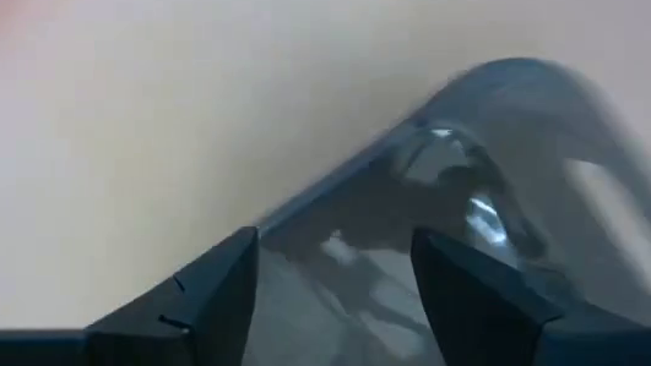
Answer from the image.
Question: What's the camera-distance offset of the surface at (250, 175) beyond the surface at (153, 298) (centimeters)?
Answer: About 12.9 centimetres.

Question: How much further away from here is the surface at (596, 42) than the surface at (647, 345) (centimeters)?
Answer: About 12.6 centimetres.

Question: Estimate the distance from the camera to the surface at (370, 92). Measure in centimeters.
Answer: About 18.4 centimetres.

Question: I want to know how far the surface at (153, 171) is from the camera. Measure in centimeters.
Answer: About 19.7 centimetres.

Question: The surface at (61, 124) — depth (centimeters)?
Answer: About 19.8 centimetres.

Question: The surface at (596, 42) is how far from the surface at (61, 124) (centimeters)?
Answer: About 25.3 centimetres.

